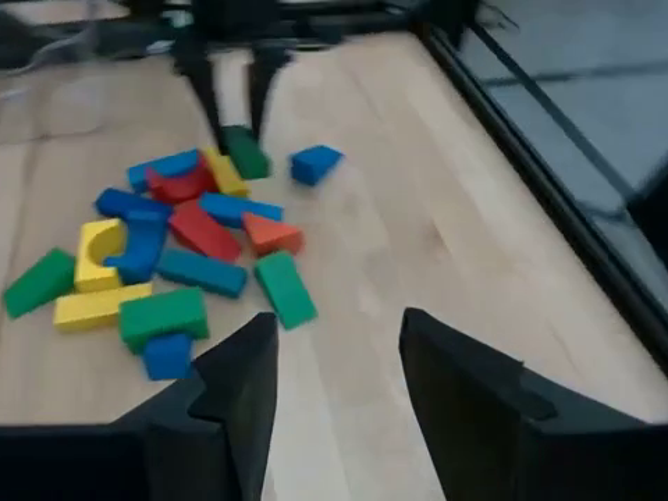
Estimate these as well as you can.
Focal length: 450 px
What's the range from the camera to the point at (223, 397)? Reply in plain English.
From the lens, the point at (223, 397) is about 6 centimetres away.
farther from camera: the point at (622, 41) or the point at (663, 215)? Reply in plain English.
In terms of distance to the camera, between the point at (622, 41) and the point at (663, 215) the larger belongs to the point at (622, 41).
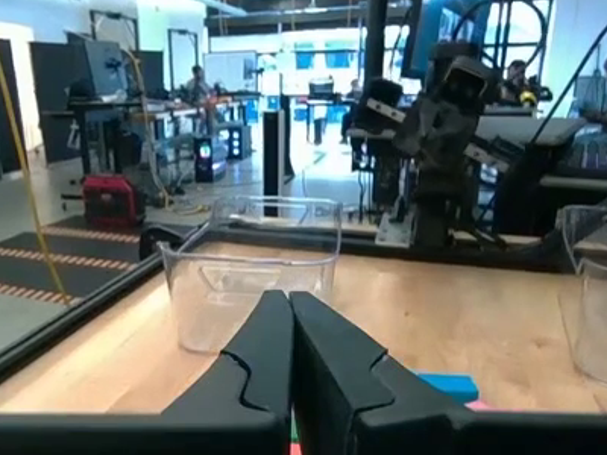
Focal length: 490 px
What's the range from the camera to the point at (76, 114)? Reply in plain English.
From the lens, the point at (76, 114) is about 394 centimetres away.
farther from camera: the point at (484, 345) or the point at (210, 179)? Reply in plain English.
In terms of distance to the camera, between the point at (484, 345) and the point at (210, 179) the larger belongs to the point at (210, 179).
